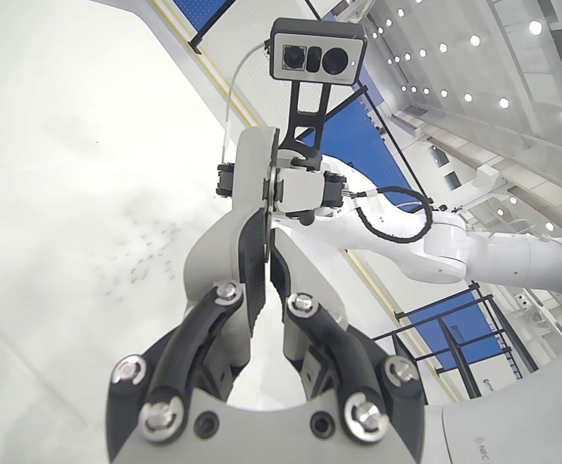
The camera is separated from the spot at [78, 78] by 33.1 cm.
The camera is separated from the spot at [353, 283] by 356.9 cm.
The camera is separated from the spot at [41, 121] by 26.3 cm.
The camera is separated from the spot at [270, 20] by 270.6 cm.
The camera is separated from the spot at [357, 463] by 5.4 cm.
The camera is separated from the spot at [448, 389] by 476.4 cm.
